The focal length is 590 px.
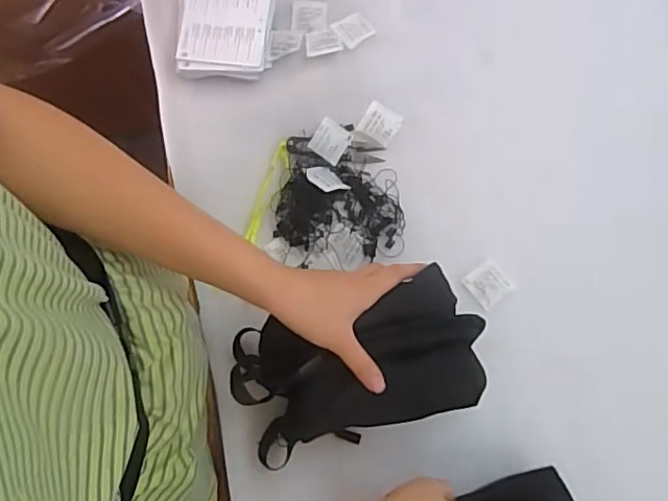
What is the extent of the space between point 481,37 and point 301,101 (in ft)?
0.743

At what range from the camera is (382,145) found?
0.628m

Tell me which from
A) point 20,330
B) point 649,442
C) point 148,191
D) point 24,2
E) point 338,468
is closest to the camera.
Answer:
point 20,330

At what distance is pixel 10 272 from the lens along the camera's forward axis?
0.269 metres

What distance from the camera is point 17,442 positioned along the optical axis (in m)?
0.263

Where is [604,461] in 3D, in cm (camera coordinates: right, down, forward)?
(28.1, 21.9, 62.7)

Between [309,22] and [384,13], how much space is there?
8.6 cm

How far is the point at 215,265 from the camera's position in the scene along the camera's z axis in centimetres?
42.7

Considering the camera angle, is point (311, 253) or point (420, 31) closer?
point (311, 253)

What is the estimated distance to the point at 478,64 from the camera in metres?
0.668

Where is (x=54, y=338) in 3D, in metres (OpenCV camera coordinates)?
(-0.141, 0.044, 0.298)

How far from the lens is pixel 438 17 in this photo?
66.9cm

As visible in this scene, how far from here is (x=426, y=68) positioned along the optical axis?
656 millimetres

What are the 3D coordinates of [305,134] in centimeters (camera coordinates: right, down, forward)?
(-3.1, -12.3, 62.0)

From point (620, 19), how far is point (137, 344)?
0.653 m

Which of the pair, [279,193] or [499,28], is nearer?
[279,193]

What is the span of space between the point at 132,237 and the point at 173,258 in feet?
0.109

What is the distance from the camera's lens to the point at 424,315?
51.0 centimetres

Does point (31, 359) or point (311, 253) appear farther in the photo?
point (311, 253)

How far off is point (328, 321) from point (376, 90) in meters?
0.291

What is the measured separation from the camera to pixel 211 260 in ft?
1.383

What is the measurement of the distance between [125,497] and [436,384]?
260mm

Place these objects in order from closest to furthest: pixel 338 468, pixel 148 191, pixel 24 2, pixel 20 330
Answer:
pixel 20 330 < pixel 148 191 < pixel 338 468 < pixel 24 2
